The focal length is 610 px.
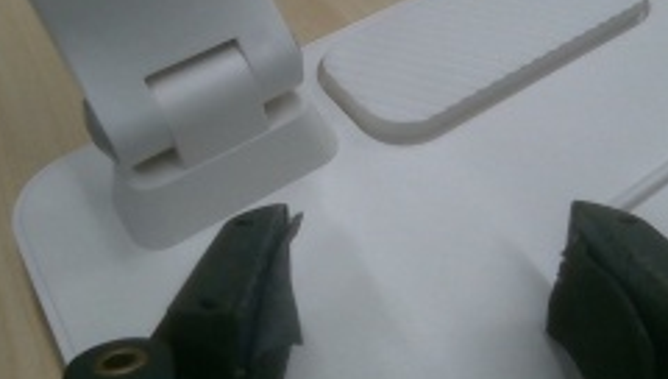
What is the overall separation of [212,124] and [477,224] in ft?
0.177

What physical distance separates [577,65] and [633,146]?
27mm

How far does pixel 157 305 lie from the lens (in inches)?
4.43

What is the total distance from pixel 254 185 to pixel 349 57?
0.043 m

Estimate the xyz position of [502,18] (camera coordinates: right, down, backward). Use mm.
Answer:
(43, -43, -151)

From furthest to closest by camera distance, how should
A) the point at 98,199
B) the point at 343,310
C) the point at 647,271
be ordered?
the point at 98,199 → the point at 343,310 → the point at 647,271

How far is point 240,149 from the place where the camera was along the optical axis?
0.120m

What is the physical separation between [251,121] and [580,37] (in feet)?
0.275

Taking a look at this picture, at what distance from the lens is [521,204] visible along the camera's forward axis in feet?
0.392

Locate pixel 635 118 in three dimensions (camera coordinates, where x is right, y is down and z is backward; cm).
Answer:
(6.7, -1.6, -13.1)

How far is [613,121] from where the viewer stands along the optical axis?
0.131 metres

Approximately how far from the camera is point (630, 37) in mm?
148

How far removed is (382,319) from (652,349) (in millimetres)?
49

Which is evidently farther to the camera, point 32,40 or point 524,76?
point 32,40

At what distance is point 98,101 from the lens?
0.104 meters

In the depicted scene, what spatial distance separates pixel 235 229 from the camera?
9.0cm

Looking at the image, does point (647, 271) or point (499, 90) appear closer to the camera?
point (647, 271)

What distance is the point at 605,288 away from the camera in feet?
0.249

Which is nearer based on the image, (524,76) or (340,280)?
(340,280)

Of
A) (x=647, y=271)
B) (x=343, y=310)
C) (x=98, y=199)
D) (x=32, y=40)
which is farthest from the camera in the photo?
(x=32, y=40)

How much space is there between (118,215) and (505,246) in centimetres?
7.8

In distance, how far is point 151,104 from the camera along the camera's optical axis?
0.107 metres

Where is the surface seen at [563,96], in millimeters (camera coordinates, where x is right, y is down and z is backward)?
(53, -21, -137)
